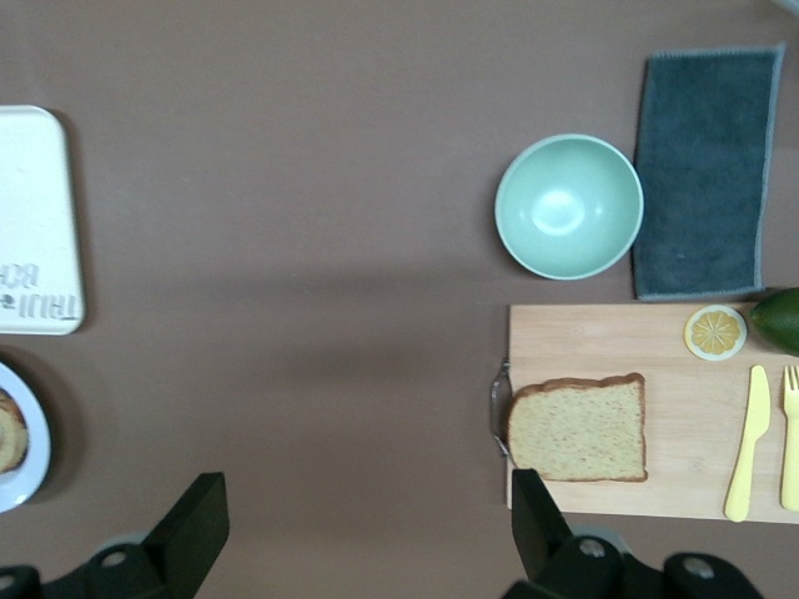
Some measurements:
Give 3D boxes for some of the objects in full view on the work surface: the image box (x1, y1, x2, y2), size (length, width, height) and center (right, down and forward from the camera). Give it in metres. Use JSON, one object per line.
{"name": "mint green bowl", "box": [496, 134, 644, 280], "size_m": [0.134, 0.130, 0.046], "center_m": [0.163, -0.089, 0.476]}

